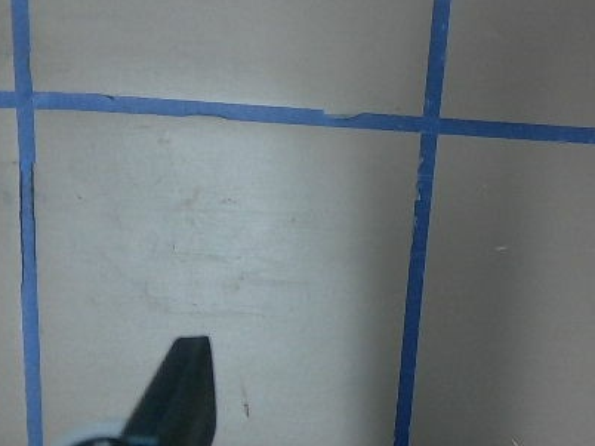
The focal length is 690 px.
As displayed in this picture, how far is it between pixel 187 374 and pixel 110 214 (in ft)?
1.048

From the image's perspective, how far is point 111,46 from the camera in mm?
407

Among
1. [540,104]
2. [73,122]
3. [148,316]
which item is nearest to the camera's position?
[540,104]

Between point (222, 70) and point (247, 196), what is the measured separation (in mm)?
76

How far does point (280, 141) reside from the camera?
0.414 meters

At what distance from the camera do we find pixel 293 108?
40.8 cm

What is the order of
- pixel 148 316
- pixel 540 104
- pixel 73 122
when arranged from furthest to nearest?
pixel 148 316, pixel 73 122, pixel 540 104

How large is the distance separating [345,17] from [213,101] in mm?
91

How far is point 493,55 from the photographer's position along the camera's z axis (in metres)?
0.388

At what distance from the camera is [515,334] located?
1.423 ft

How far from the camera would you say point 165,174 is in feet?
1.396

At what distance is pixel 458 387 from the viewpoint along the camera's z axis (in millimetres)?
447

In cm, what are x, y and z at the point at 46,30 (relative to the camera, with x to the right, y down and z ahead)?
(-14.3, -11.1, 40.8)

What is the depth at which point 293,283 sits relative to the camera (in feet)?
1.435

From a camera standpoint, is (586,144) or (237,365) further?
(237,365)

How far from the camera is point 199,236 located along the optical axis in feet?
1.424

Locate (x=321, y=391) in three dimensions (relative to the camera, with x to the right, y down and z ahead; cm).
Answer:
(1.6, 10.9, 45.6)

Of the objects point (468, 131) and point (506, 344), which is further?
point (506, 344)

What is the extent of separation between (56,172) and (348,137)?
0.577ft

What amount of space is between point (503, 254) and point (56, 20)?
29.7 centimetres

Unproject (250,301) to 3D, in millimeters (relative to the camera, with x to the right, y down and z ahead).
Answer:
(-29, 49, 443)

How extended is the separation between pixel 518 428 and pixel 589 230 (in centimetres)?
14.1

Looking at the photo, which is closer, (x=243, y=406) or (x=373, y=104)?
(x=373, y=104)
